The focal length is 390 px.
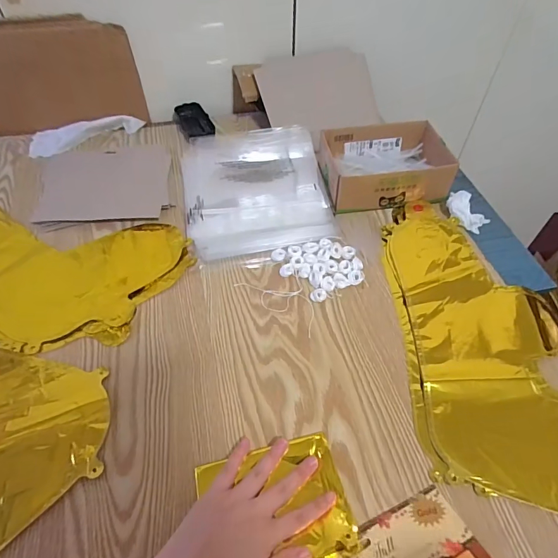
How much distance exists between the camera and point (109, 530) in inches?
13.78

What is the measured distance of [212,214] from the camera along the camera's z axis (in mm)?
598

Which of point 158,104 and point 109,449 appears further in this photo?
point 158,104

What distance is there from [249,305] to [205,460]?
0.639 ft

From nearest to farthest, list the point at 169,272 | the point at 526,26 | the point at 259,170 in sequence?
the point at 169,272
the point at 259,170
the point at 526,26

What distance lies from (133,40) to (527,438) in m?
0.83

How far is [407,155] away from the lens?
0.68m

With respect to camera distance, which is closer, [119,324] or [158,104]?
[119,324]

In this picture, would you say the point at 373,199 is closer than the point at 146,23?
Yes

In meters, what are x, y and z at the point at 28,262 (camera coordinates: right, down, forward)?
(-0.358, -0.023, 0.554)

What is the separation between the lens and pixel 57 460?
0.38 m

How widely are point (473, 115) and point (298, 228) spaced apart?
2.254 ft

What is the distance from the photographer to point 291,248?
561 mm

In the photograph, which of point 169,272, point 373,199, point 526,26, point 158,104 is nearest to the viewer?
point 169,272

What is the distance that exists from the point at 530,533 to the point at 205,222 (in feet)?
1.71

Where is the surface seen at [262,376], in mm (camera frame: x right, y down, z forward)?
(-19, 112, 443)

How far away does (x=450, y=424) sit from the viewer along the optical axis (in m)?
0.41

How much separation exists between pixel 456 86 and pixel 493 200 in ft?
2.41

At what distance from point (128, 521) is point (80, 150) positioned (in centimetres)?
62.0

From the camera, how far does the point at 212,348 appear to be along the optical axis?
466mm

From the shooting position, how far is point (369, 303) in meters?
0.51

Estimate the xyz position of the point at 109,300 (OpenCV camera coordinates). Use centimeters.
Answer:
(-22.1, 2.8, 50.5)

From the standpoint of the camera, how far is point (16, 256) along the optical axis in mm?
561
